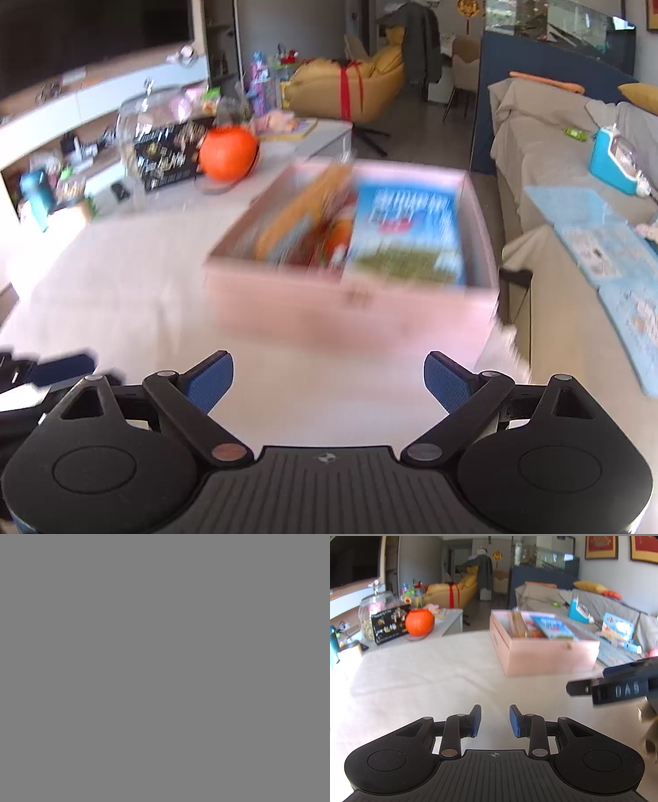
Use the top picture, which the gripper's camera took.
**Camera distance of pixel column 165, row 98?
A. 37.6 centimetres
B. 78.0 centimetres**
B

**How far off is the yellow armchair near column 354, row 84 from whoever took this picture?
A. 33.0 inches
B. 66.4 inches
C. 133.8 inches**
B

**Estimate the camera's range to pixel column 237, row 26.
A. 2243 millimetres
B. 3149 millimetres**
A

